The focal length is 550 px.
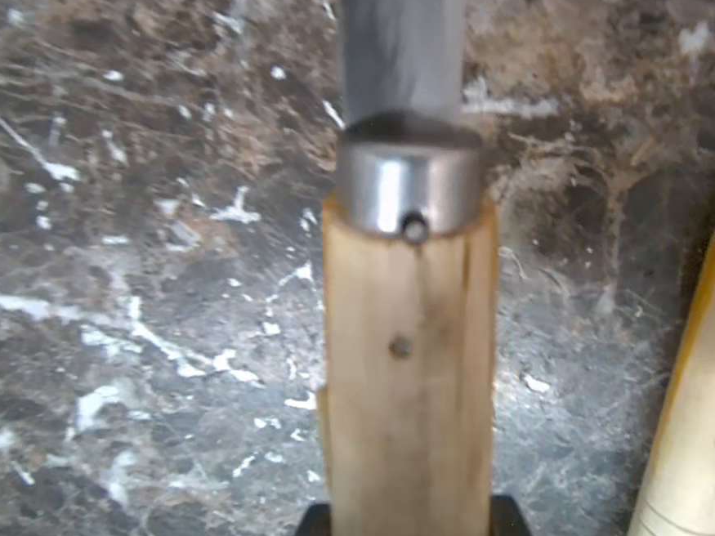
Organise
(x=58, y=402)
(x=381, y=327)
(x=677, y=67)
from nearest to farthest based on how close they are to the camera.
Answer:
(x=381, y=327) → (x=677, y=67) → (x=58, y=402)

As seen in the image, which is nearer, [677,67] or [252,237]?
[677,67]

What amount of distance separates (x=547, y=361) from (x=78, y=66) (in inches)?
6.57

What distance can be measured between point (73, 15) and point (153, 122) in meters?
0.037

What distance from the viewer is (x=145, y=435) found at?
7.86 inches

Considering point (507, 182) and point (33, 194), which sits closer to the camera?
point (507, 182)

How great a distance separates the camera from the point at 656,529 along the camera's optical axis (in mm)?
144

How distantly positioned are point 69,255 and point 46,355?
1.35 inches

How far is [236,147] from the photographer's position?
170 mm

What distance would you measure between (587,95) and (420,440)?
0.396 feet

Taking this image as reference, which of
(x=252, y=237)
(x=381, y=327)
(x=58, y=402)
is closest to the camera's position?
(x=381, y=327)

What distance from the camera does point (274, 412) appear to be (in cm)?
18.9

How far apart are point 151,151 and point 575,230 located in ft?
0.431

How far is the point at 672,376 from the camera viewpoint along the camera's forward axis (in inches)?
5.73

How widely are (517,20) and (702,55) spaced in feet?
0.171

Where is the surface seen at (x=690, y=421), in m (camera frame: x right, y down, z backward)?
(0.087, 0.037, -0.139)

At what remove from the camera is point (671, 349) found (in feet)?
0.523

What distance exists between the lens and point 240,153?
6.69 inches

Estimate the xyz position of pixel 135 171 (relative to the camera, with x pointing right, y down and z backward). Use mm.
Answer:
(-68, -29, -178)

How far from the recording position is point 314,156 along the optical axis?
0.166 metres

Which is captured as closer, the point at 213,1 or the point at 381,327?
the point at 381,327

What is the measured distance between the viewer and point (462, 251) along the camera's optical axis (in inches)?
2.26

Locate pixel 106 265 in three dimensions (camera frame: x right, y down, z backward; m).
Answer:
(-0.079, -0.002, -0.187)
